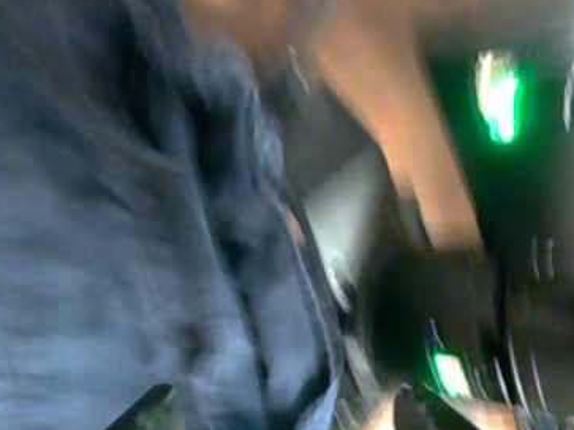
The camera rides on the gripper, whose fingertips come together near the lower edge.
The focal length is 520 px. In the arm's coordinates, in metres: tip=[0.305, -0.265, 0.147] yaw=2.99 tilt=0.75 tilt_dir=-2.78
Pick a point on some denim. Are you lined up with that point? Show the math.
Denim: at (30, 158)
Going straight down, the gripper lands at: (53, 273)
Offset right in the image: about -0.006 m
Offset up in the image: about 0.049 m
Image right, in the arm's axes = (cos(yaw), sin(yaw)) = (cos(2.99), sin(2.99)) = (-0.989, 0.151)
Image up, in the arm's axes = (-sin(yaw), cos(yaw)) = (-0.151, -0.989)
Move = offset right * image right + offset up * image up = -0.006 * (-0.989, 0.151) + 0.049 * (-0.151, -0.989) = (-0.001, -0.049) m
New position = tip + move = (0.305, -0.265) + (-0.001, -0.049) = (0.304, -0.314) m
Distance to move = sqrt((-0.001)^2 + (-0.049)^2) = 0.049 m
Lined up (within 0.02 m)? 0.049 >= 0.02, so no
